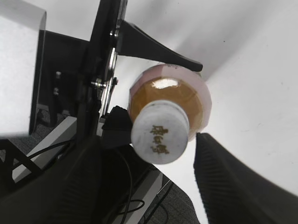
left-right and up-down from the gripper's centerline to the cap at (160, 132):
6 mm right, 17 mm up
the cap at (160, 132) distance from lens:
105 mm
